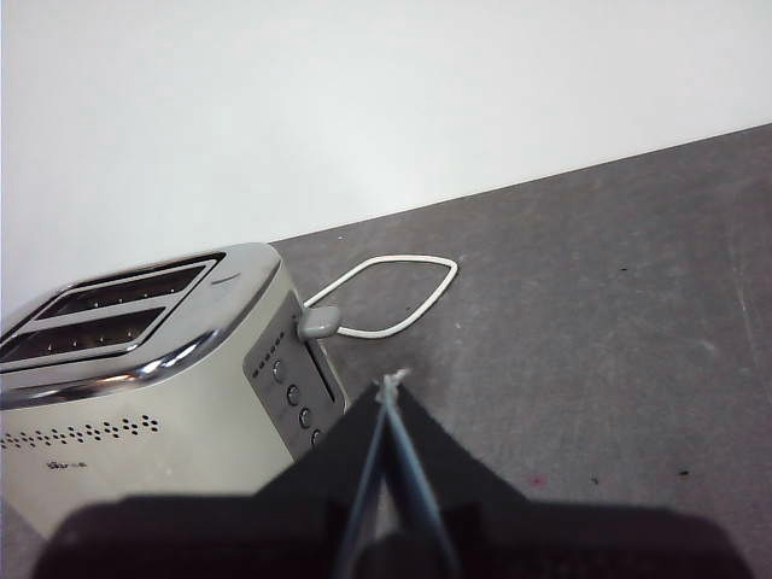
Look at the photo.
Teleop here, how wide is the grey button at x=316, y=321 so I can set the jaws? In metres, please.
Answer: 0.029 metres
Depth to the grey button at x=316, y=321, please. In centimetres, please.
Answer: 36.8 centimetres
